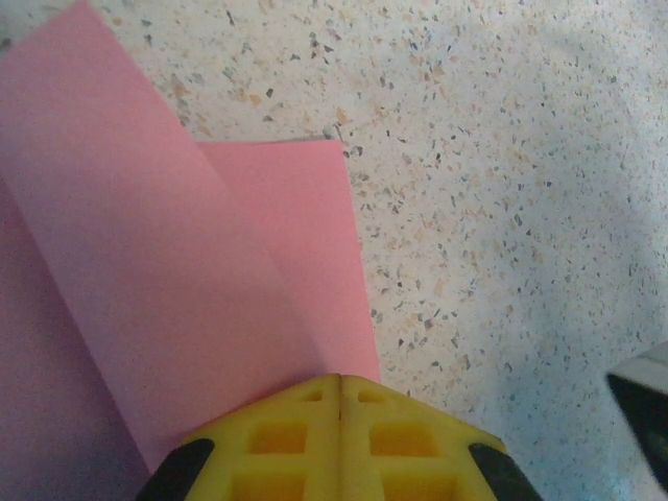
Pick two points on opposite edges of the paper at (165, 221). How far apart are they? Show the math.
Physical span: about 6.2 cm
Edge pixels: (54, 277), (322, 143)
Span in pixels = sqrt((322 - 54)^2 + (277 - 143)^2) = 300 px
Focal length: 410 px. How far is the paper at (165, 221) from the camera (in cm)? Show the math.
Depth = focal length * physical span / span in pixels = 410 * 6.2 / 300 = 8.5 cm
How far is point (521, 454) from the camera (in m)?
0.138
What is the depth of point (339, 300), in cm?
9.8
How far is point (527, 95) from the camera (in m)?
0.157
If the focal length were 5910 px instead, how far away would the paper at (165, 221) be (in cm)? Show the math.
Depth = focal length * physical span / span in pixels = 5910 * 6.2 / 300 = 122.1 cm
